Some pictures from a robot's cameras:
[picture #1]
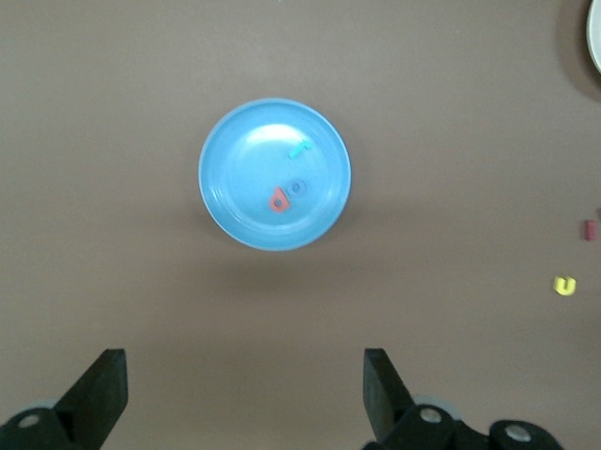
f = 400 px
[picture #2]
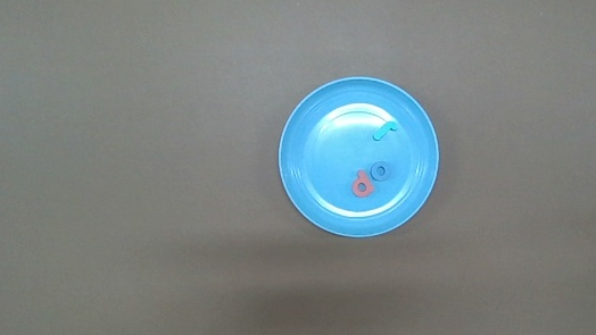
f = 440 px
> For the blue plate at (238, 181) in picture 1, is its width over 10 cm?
yep
